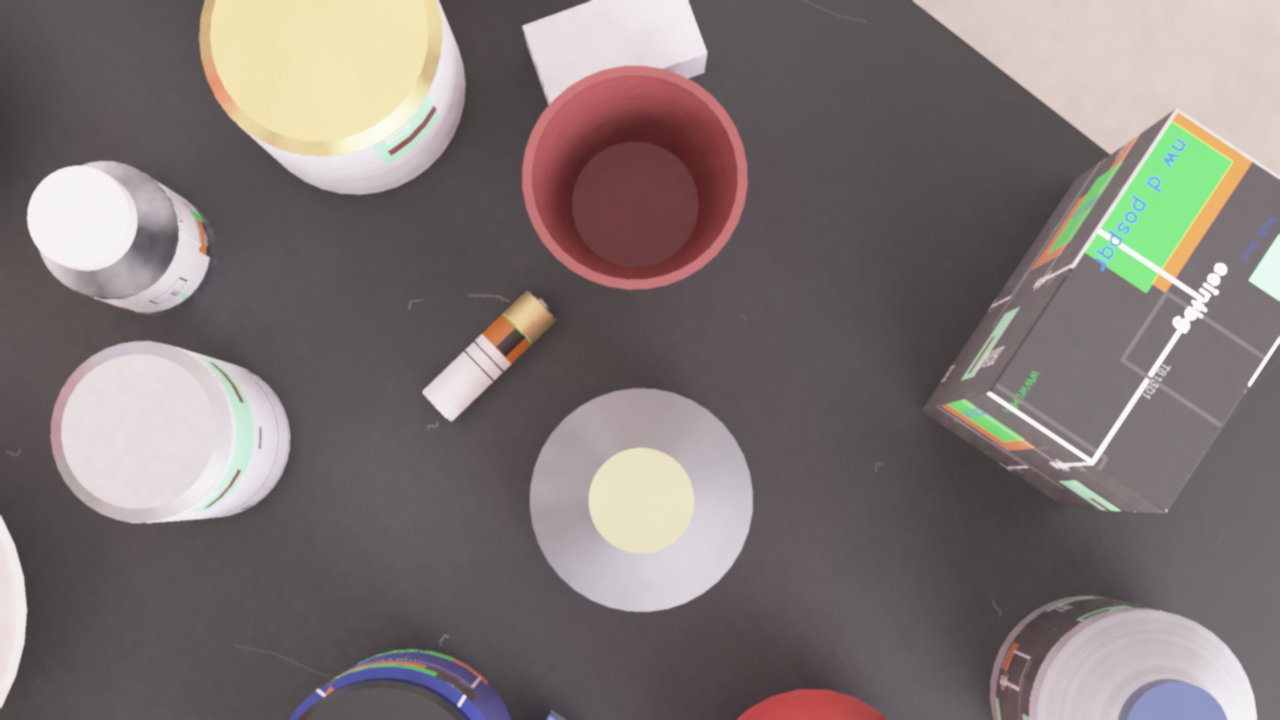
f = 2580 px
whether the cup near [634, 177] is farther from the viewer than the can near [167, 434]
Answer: Yes
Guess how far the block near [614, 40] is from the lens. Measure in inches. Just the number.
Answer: 33.5
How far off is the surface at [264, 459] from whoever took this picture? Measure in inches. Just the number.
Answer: 32.5
